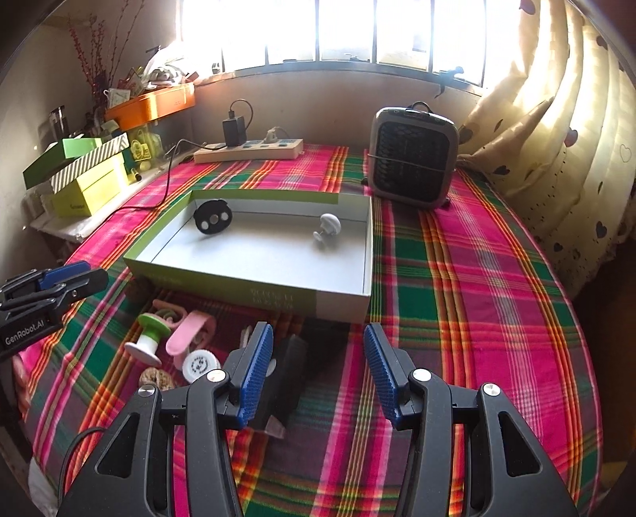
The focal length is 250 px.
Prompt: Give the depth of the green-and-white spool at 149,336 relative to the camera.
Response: ~15.2 cm

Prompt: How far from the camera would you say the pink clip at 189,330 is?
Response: ~15.9 cm

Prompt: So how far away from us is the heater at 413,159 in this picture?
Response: ~27.5 cm

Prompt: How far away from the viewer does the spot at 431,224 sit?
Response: ~28.8 cm

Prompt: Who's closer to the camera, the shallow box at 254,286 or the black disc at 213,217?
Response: The shallow box

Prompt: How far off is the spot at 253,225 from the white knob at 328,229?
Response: ~9.5 cm

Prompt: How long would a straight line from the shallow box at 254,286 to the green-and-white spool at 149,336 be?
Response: ~9.5 cm

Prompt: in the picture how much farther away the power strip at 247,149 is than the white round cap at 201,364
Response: ~32.4 cm

